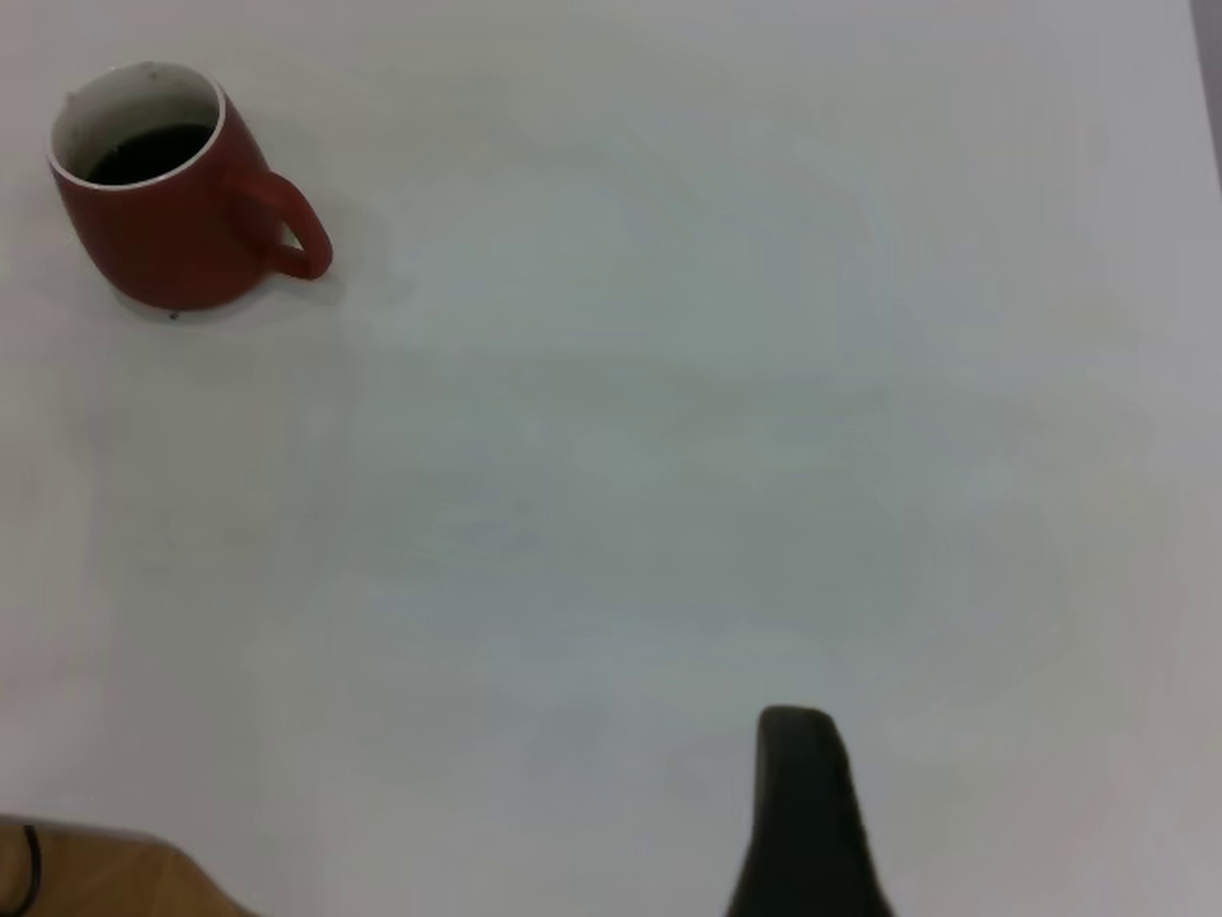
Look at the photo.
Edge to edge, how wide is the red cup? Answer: 0.094 m
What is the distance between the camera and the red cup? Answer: 0.536 m
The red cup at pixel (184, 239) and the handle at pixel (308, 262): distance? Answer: 0.057 m
